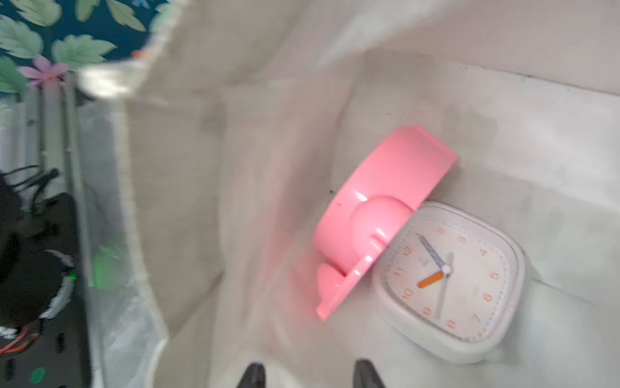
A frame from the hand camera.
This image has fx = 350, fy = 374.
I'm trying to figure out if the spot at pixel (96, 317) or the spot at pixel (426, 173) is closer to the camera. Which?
Between the spot at pixel (96, 317) and the spot at pixel (426, 173), the one more in the foreground is the spot at pixel (426, 173).
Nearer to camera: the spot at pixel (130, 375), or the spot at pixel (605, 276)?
Looking at the spot at pixel (130, 375) and the spot at pixel (605, 276), what sits nearer the lens is the spot at pixel (605, 276).
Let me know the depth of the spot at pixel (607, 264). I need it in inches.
Along the camera's viewing axis, the spot at pixel (607, 264) is 9.5 inches out.
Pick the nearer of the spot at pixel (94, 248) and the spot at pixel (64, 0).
Looking at the spot at pixel (94, 248) and the spot at pixel (64, 0), the camera sits closer to the spot at pixel (94, 248).
